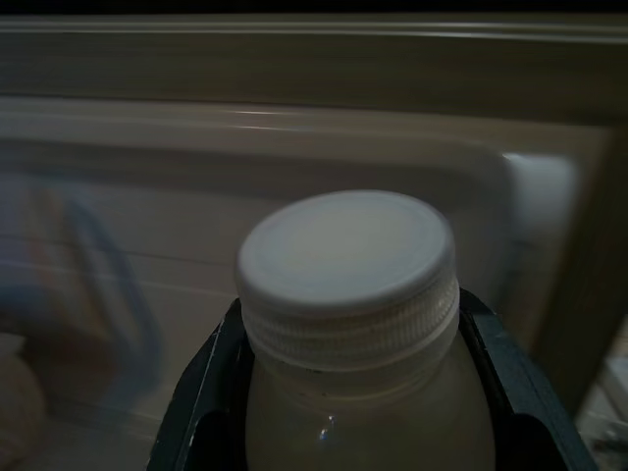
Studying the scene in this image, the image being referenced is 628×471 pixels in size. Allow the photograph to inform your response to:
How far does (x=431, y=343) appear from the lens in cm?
6.6

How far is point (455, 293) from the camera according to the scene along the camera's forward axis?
0.228ft

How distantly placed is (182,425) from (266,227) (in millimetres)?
39

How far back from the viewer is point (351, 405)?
0.224ft

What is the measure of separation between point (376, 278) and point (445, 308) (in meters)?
0.015

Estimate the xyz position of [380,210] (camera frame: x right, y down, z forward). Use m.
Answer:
(0.013, -0.004, 0.079)

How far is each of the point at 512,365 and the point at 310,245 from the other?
4.1 centimetres

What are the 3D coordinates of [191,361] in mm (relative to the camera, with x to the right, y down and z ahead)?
(-24, 26, 75)

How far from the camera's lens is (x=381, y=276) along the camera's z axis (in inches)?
2.43

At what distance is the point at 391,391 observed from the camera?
6.7 cm

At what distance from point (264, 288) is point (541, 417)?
49 millimetres

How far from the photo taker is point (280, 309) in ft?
0.202

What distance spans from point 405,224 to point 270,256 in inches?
1.02

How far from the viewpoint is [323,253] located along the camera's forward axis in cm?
6.8

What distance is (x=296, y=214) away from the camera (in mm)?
82

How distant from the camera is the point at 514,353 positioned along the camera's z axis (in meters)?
0.070

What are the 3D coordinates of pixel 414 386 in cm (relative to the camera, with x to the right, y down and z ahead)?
(1.7, 2.7, 6.8)
